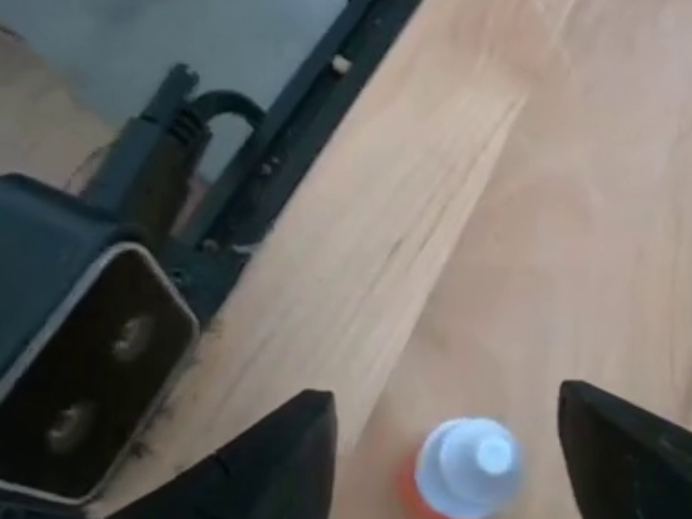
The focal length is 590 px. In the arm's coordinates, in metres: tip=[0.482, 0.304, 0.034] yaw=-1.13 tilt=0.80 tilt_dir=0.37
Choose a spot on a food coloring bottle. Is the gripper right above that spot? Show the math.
Food coloring bottle: at (458, 472)
Spot straight below the gripper: (429, 436)
Gap right in the picture ≈ -0.001 m
Gap up in the picture ≈ -0.015 m
Picture right, in the arm's axes = (cos(yaw), sin(yaw)) = (cos(-1.13), sin(-1.13)) = (0.427, -0.904)
Picture up, in the arm's axes = (-sin(yaw), cos(yaw)) = (0.904, 0.427)
Move = gap right · picture right + gap up · picture up = -0.001 · (0.427, -0.904) + (-0.015) · (0.904, 0.427) = (-0.014, -0.006) m
New position = tip + move = (0.482, 0.304) + (-0.014, -0.006) = (0.468, 0.298) m
Length of the move = √((-0.014)² + (-0.006)²) = 0.015 m
Lined up (within 0.02 m)? 0.015 < 0.02, so yes
